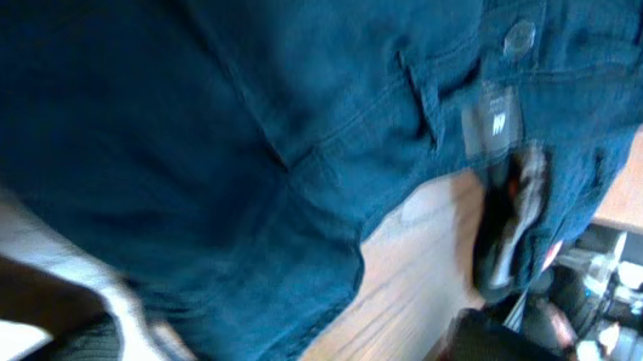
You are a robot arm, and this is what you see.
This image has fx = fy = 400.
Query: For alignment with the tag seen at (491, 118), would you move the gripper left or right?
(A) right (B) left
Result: A
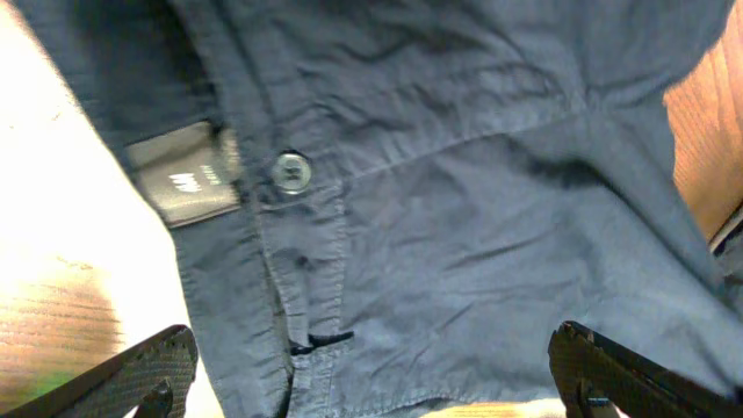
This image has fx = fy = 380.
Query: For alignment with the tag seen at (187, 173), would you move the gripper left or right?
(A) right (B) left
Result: B
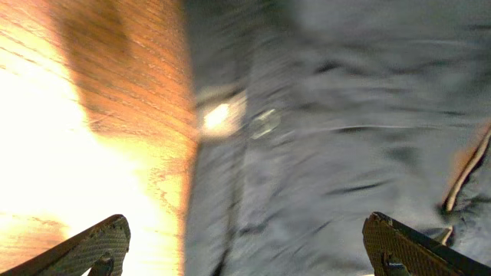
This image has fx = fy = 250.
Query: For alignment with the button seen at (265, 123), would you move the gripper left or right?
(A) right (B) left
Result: A
